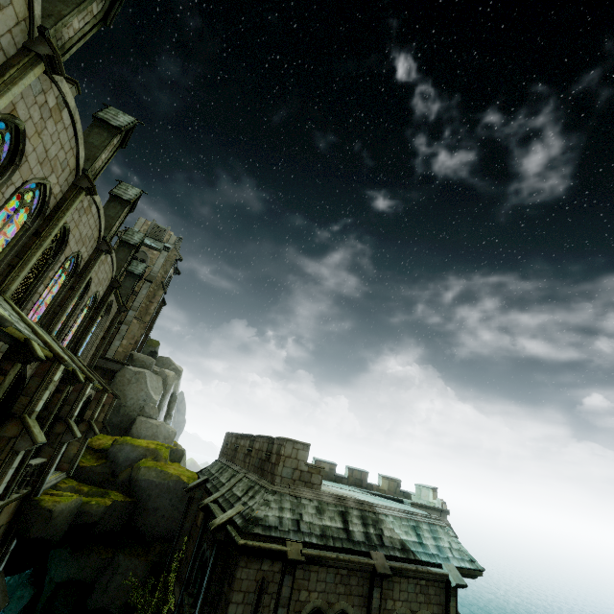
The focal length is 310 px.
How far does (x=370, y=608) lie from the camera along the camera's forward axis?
11.5 m

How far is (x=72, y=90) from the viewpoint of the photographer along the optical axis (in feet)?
51.8

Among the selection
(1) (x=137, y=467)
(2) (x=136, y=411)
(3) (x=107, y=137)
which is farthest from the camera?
(2) (x=136, y=411)

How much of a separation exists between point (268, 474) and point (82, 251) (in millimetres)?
16111

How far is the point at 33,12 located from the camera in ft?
28.9

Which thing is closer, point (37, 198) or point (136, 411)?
point (37, 198)

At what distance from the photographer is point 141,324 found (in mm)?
33438

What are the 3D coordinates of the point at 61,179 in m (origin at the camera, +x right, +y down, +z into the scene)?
(-10.62, -5.51, 13.30)

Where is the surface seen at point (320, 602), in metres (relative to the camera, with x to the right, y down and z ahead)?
(0.50, 10.63, 11.06)

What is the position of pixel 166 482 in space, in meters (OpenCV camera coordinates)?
(-9.72, 12.11, 21.23)

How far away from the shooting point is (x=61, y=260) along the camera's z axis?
15961 millimetres

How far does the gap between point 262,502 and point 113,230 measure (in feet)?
62.0

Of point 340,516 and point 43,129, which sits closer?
point 43,129

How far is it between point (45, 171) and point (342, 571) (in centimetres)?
1935

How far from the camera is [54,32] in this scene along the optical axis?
378 inches

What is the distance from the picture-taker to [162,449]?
2377 cm

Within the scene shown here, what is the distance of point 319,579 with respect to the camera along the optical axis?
11289 millimetres

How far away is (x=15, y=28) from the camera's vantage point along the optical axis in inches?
339

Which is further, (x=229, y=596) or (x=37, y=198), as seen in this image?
(x=37, y=198)

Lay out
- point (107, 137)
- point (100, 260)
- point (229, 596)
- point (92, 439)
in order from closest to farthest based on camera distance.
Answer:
point (229, 596)
point (107, 137)
point (100, 260)
point (92, 439)

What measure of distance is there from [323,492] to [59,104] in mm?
18861

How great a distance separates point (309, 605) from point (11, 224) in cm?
1863

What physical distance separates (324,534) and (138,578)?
13871 millimetres
